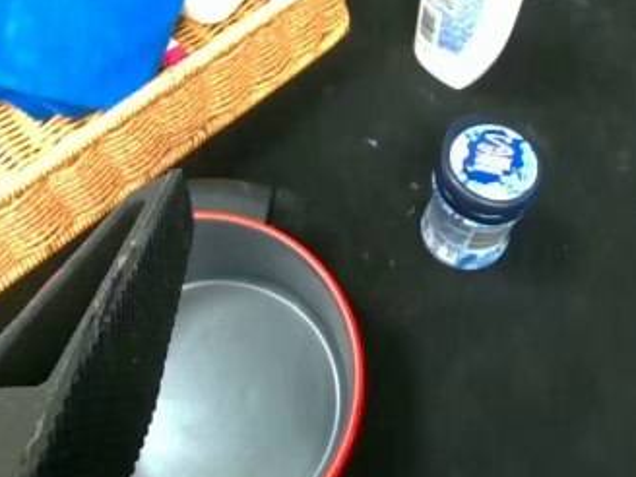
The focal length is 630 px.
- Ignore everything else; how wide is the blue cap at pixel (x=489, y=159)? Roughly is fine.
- 5 centimetres
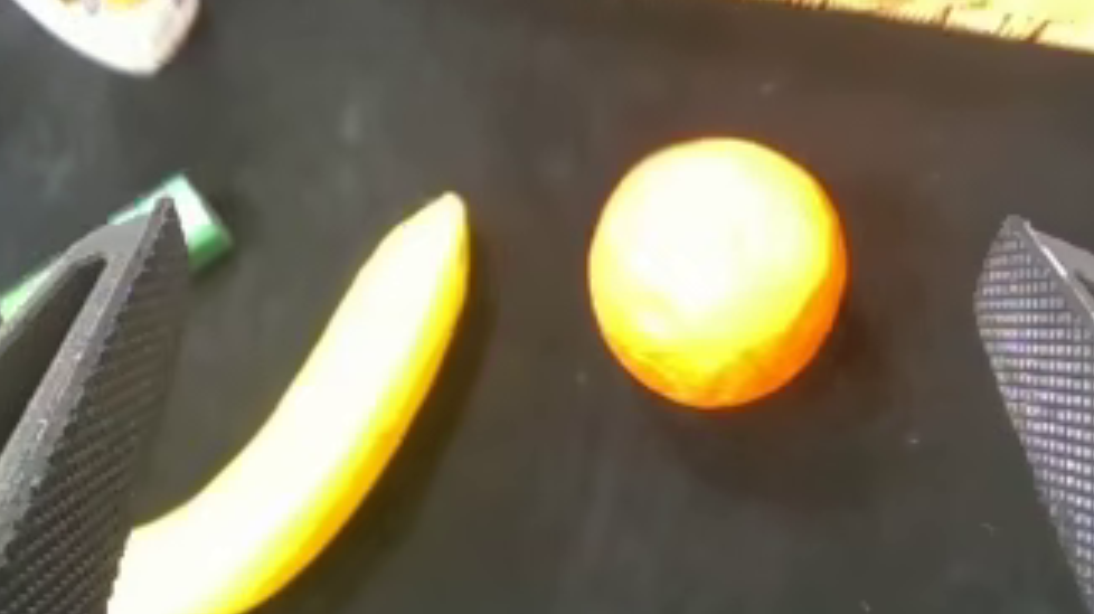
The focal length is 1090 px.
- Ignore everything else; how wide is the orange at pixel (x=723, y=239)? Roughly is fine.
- 7 centimetres
